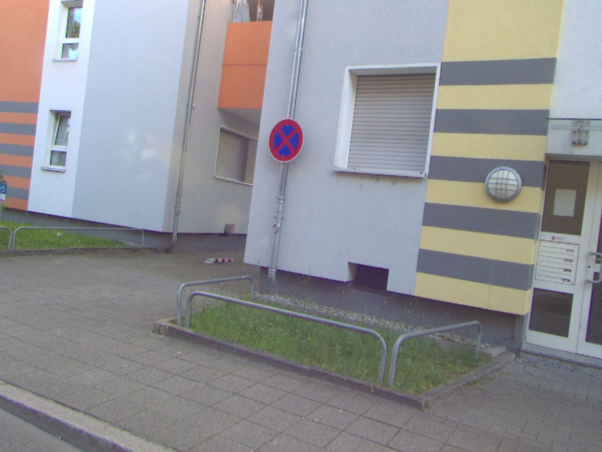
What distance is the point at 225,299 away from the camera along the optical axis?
7.49m

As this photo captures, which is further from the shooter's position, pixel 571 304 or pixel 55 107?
pixel 55 107

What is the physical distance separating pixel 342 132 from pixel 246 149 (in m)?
8.73

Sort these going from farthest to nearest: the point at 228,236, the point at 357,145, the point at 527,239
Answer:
the point at 228,236 > the point at 357,145 > the point at 527,239

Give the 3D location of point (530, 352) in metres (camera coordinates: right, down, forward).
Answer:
(2.56, 1.35, 5.79)

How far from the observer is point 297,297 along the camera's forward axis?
730 cm

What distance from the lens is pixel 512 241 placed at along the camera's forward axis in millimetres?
5873

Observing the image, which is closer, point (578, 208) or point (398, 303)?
point (578, 208)

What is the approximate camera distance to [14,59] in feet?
45.9

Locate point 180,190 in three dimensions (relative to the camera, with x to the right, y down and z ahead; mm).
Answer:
(-2834, -801, 11911)

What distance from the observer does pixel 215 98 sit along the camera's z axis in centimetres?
1303

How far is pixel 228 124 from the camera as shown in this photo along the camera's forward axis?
45.2ft

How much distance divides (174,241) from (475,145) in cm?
787

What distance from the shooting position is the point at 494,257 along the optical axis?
19.5 ft

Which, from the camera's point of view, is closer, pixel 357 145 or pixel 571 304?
pixel 571 304

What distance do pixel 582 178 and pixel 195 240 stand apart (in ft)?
31.3

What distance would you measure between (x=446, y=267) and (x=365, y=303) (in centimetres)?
121

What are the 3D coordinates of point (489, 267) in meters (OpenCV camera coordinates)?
(2.17, 0.46, 5.95)

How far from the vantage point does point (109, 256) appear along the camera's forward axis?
10.6 meters

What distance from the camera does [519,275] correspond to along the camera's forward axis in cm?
579

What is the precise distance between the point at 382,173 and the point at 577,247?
2.47m

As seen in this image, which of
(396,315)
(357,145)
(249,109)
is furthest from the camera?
(249,109)

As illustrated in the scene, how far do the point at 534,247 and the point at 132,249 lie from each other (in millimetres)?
8476
